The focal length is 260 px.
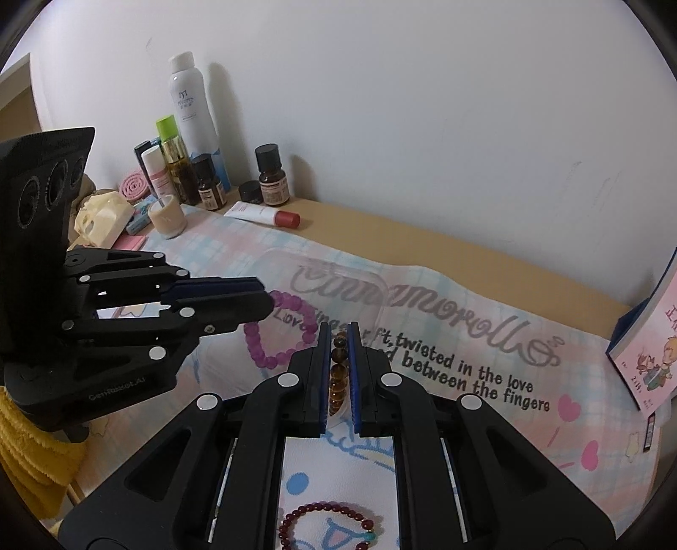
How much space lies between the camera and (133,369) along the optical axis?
6.5cm

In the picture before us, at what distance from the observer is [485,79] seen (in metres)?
0.165

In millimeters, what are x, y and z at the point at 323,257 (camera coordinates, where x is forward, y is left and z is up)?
(270, 14, 12)

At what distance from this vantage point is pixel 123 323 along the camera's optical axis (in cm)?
8.0

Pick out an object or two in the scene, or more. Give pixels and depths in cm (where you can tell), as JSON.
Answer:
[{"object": "red-capped tube", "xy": [262, 216], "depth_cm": 30.6}, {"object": "pastel printed cloth", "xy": [466, 372], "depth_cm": 17.7}, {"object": "dark red bracelet", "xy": [326, 521]}, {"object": "amber bead bracelet", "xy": [339, 377]}, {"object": "white spray can", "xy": [191, 102], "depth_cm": 25.8}, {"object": "beige jar", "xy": [167, 216], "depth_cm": 28.7}]

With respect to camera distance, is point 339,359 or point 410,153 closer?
point 339,359

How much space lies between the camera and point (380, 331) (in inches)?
8.03

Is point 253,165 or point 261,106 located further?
point 253,165

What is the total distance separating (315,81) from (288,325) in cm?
26.3

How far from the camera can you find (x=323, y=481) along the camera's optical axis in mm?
129

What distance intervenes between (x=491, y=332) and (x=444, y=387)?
70mm

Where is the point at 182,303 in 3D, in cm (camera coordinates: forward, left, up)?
(10.7, 7.4, -1.7)

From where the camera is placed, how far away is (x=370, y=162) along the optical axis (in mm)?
288

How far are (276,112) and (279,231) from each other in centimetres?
15.9

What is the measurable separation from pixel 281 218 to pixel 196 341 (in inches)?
8.57

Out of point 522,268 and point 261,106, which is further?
point 261,106

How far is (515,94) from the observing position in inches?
6.27

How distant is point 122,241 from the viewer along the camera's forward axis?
312 millimetres
